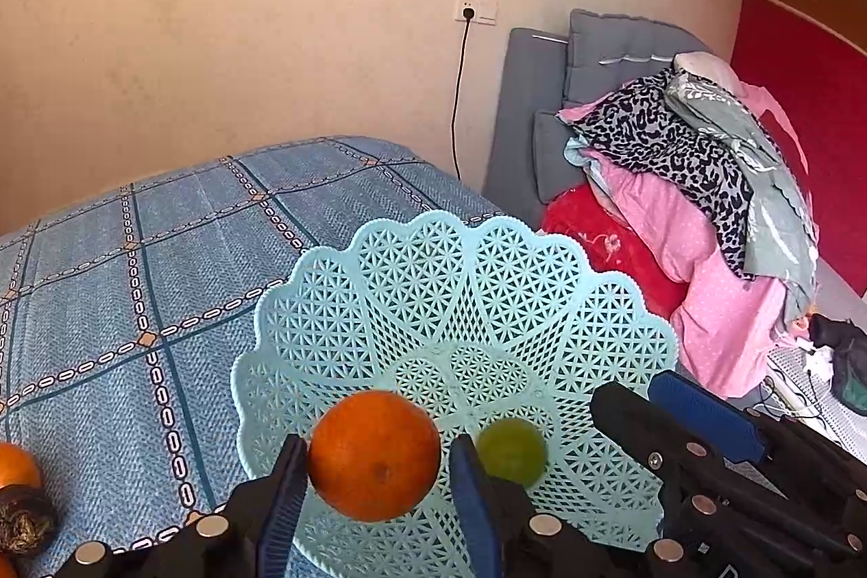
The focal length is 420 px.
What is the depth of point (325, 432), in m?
0.11
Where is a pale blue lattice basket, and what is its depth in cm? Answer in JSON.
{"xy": [488, 323], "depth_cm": 25.5}
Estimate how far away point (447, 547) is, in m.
0.16
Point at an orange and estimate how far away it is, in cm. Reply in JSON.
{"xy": [373, 459], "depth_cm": 10.4}
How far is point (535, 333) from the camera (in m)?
0.24
